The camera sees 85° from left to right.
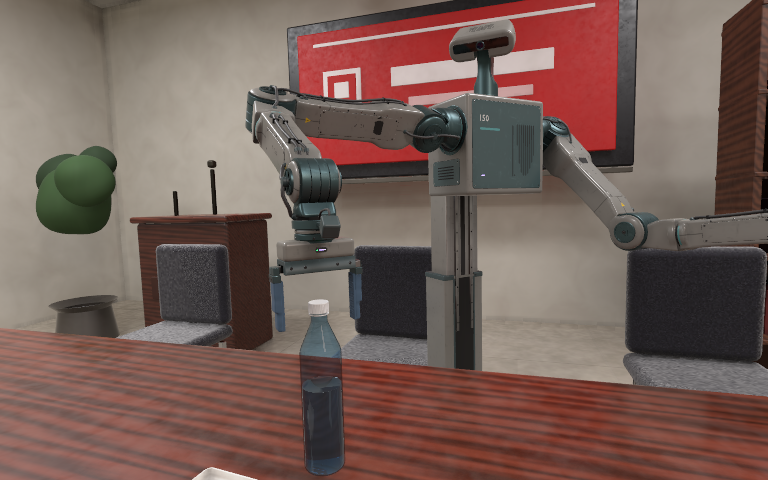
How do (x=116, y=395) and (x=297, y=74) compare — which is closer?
(x=116, y=395)

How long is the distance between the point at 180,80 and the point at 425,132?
4780 millimetres

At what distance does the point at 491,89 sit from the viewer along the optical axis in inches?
47.56

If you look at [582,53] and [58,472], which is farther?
[582,53]

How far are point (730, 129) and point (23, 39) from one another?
6110 millimetres

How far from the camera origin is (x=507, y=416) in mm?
816

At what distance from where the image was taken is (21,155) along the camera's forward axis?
13.939 ft

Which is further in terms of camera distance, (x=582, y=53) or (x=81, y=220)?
(x=81, y=220)

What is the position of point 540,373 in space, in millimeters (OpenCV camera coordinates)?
(1042, 889, 2788)

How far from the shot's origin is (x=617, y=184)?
364.0 centimetres

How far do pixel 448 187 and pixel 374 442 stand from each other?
0.711 metres

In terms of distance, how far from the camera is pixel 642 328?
1.822 meters

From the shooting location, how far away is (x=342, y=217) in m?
4.418

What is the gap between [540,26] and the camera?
10.548 feet

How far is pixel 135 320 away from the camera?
4390mm

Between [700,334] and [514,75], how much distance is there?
90.96 inches

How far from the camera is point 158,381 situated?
1.026 metres

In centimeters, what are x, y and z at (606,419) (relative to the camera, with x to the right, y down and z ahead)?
(42.3, 34.1, 79.5)

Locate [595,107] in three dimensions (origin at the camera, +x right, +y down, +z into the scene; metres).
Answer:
(1.596, -1.000, 3.157)

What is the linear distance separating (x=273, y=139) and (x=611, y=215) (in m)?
0.912

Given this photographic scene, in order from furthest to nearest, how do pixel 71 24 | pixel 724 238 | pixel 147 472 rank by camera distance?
1. pixel 71 24
2. pixel 724 238
3. pixel 147 472

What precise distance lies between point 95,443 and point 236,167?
4307mm

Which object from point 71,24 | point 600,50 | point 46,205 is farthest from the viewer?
point 71,24
